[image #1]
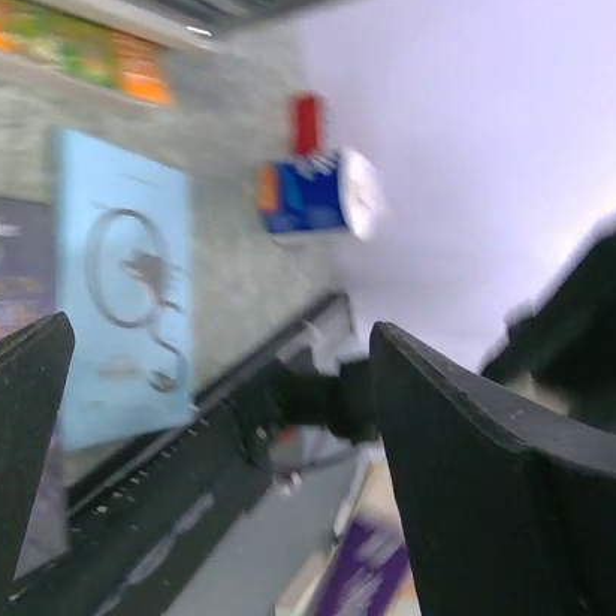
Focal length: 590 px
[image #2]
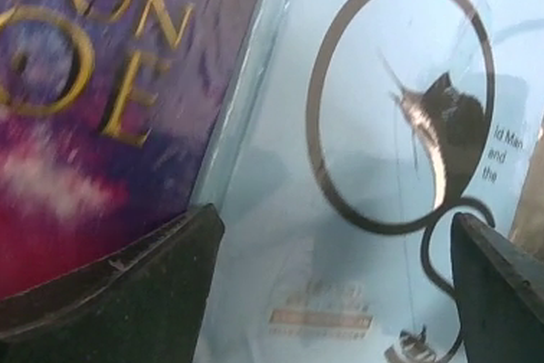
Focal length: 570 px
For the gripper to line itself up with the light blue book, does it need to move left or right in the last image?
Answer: right
